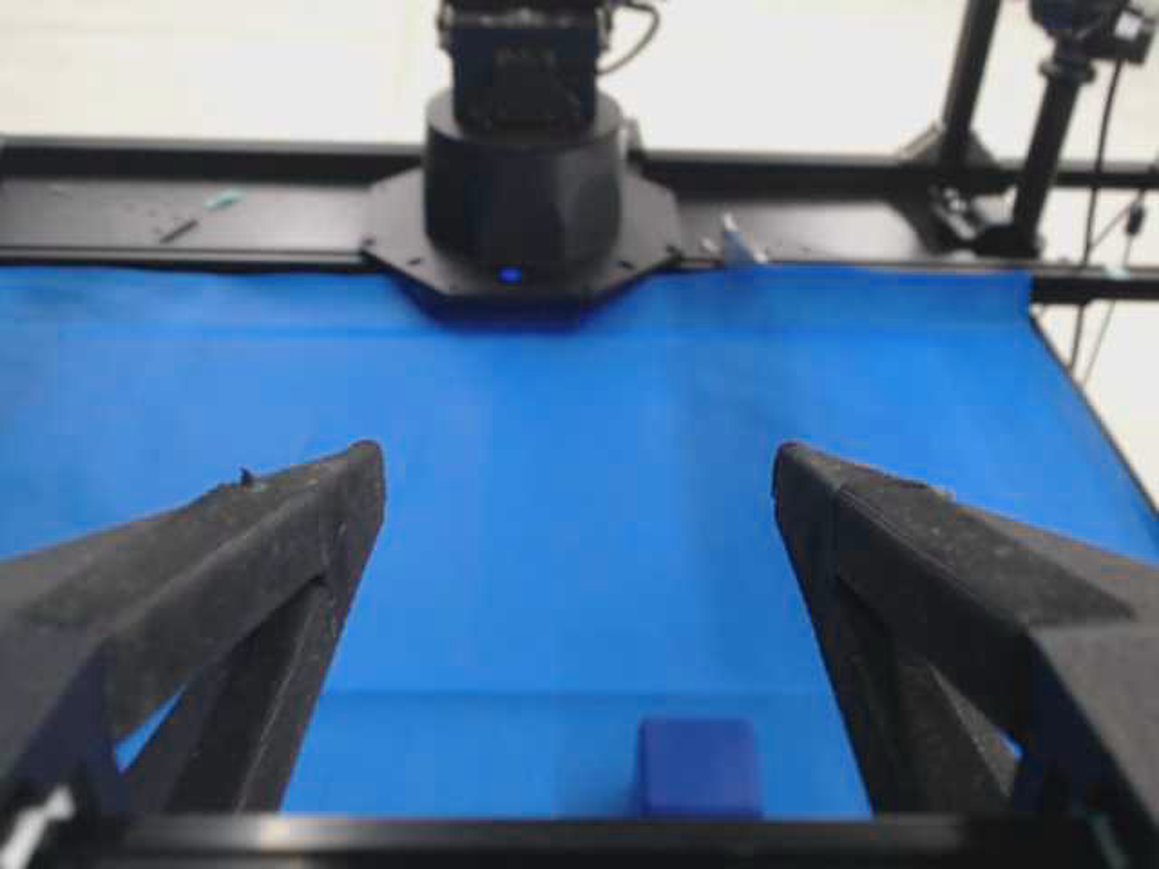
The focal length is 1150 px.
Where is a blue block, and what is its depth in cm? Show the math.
Position in the image: (698, 764)
Edge pixels: (638, 768), (759, 768)
Size in the image = 759 - 638 = 121 px
Real size ≈ 4.2 cm
Distance from the camera = focal length · real size / size in the image = 1150 · 4.2 / 121 = 39.9 cm
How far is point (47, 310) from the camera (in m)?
0.683
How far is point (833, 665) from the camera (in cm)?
14.1
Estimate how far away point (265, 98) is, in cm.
243.4
